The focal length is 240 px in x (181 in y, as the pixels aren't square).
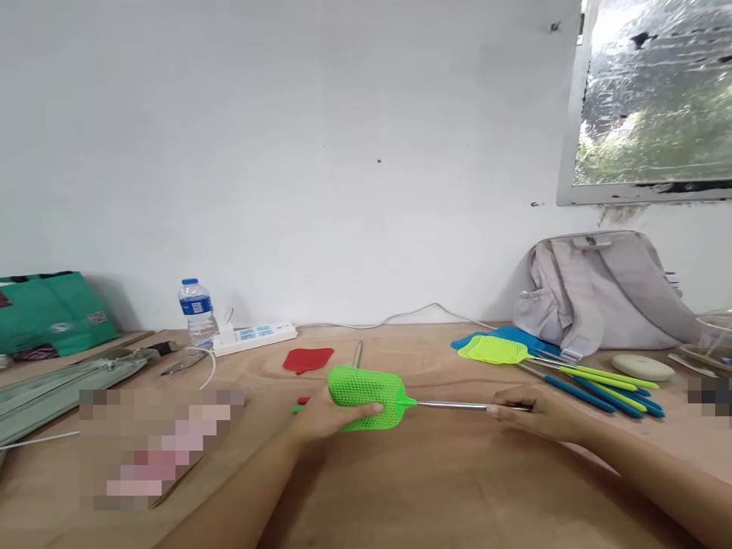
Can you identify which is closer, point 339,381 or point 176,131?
point 339,381

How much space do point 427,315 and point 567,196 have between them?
601 mm

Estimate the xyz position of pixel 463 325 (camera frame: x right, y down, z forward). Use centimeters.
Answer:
(27.6, 19.1, 67.7)

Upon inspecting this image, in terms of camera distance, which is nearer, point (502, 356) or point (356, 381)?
point (356, 381)

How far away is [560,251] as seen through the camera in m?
0.622

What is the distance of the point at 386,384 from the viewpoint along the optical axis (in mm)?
312

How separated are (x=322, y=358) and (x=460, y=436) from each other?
322 millimetres

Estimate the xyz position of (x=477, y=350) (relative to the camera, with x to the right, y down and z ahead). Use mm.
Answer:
(247, 224, 532)

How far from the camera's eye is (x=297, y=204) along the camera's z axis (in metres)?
0.638

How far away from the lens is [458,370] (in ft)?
1.546

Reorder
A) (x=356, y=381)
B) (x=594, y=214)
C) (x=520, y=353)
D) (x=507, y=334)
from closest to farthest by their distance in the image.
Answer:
(x=356, y=381) → (x=520, y=353) → (x=507, y=334) → (x=594, y=214)

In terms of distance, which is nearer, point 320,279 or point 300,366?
point 300,366

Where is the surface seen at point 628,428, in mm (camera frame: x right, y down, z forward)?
(358, 277, 320)

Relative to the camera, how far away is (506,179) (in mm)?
638

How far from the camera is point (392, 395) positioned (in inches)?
12.18

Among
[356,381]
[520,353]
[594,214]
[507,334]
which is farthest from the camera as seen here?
[594,214]

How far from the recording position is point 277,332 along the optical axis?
662mm

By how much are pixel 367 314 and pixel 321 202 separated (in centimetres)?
43.2

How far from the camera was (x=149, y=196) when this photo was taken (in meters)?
0.668

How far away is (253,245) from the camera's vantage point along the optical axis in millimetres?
683

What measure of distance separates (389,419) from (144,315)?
87.5 centimetres

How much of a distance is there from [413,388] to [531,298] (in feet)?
1.306

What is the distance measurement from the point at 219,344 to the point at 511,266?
817 millimetres
